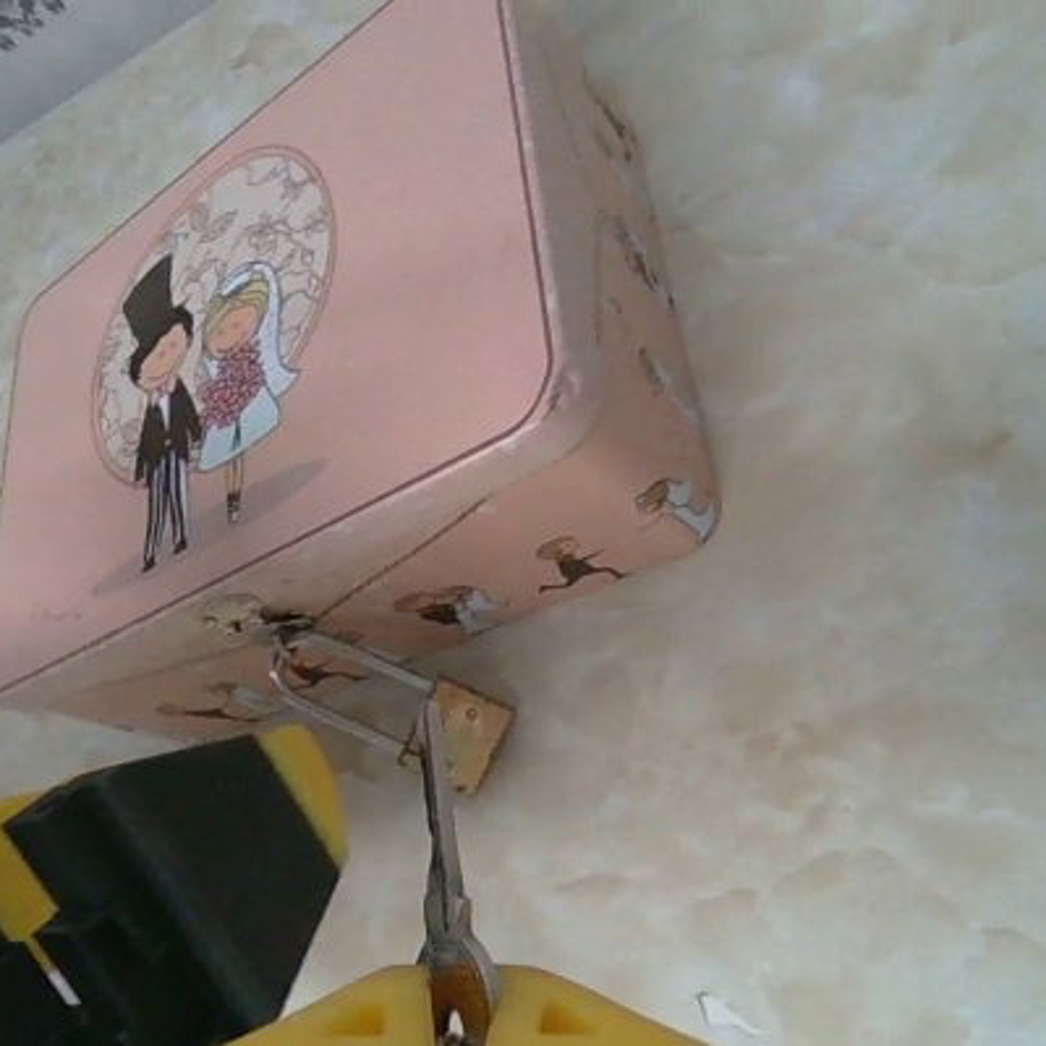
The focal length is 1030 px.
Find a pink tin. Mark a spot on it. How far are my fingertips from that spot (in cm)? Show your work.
Where the fingertips would meet: at (444, 1027), depth: about 9.3 cm
Pink tin: at (364, 385), depth: about 27.0 cm
Forward = object depth - fingertip depth = 27.0 - 9.3 = 17.7 cm
Right of the fingertips: about -2.0 cm
Down from the fingertips: about -10.2 cm
Straight-line distance = sqrt(forward^2 + right^2 + down^2) = sqrt(17.7^2 + (-2.0)^2 + (-10.2)^2) = 20.5 cm
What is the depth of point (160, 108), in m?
0.595
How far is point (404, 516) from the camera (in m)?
0.257
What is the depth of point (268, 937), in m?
0.197
